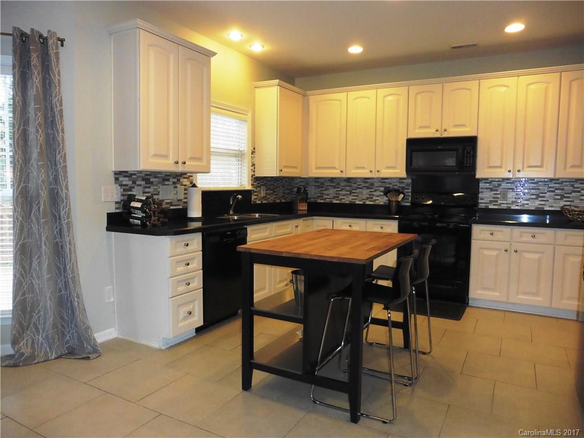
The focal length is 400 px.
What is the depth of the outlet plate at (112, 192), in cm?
324.9
